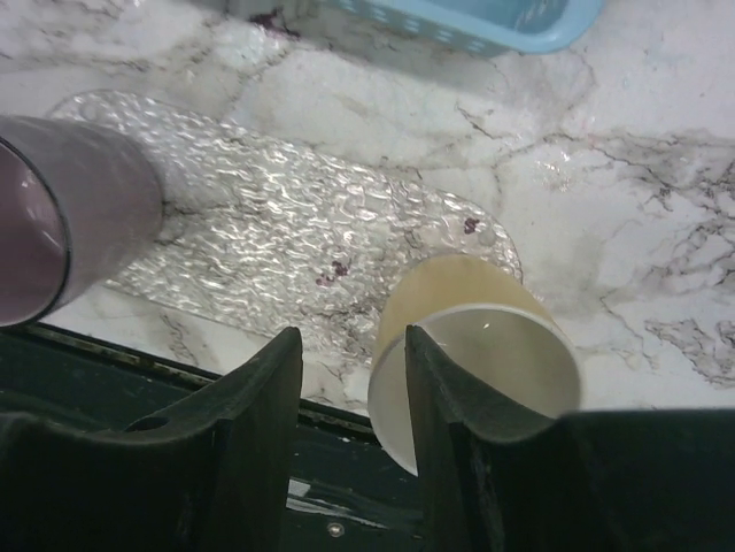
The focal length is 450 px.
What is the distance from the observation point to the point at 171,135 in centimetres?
24.7

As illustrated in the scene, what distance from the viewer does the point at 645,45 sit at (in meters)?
0.220

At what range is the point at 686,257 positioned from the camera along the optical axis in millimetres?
251

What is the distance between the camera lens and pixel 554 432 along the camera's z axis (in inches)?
1.38

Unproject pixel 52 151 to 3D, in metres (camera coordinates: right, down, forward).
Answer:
(-0.129, -0.052, 0.179)

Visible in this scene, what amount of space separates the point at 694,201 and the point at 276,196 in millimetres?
229

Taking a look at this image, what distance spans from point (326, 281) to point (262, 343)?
6.0 cm

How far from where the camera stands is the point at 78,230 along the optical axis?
0.585 ft

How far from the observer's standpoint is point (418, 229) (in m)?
0.255

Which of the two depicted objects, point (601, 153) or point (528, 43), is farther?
point (601, 153)

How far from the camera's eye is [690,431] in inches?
1.28

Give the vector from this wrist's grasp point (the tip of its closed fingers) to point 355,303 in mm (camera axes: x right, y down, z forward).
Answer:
(-4, -5, 122)

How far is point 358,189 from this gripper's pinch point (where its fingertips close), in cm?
12.3

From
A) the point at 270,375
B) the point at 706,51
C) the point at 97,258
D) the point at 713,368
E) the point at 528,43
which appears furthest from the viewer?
the point at 713,368

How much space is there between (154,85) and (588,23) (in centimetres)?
21.2

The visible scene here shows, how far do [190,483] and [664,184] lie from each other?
10.57 inches

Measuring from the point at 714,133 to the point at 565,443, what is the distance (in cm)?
27.1

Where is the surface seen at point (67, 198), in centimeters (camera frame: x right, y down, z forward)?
(-11.9, -3.2, 17.4)

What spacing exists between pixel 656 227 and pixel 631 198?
0.074 feet

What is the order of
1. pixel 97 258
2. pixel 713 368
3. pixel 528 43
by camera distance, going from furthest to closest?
pixel 713 368
pixel 97 258
pixel 528 43

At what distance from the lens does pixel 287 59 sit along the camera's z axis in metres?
0.232

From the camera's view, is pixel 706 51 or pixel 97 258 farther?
pixel 706 51

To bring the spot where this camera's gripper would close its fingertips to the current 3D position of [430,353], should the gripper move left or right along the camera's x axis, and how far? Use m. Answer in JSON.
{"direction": "right", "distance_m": 0.021}

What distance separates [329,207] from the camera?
25.4cm

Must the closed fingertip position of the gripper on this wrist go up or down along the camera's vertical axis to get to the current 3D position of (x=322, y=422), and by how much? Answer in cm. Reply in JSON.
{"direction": "down", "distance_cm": 7.7}

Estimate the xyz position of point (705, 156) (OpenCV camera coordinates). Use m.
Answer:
(0.176, -0.064, 0.234)

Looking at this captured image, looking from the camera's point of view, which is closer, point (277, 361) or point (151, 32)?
point (277, 361)
